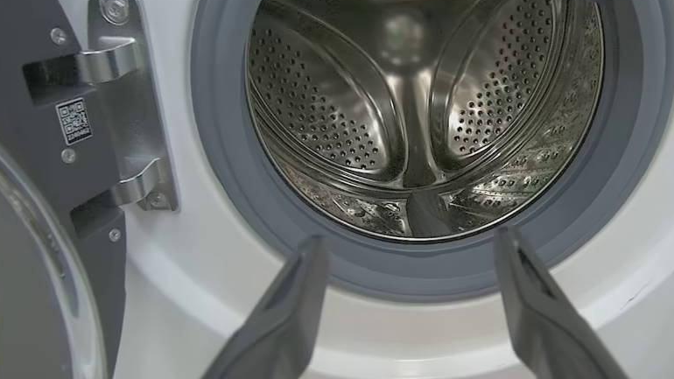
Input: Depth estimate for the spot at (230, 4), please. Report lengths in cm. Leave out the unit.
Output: 23.0
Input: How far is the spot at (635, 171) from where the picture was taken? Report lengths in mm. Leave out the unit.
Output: 279
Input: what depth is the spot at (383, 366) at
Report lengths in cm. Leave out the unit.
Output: 37.7
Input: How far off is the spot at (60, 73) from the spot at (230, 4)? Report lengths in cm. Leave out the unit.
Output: 8.2
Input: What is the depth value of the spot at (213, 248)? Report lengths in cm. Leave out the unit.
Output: 31.5
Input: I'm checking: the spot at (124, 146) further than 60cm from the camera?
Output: no
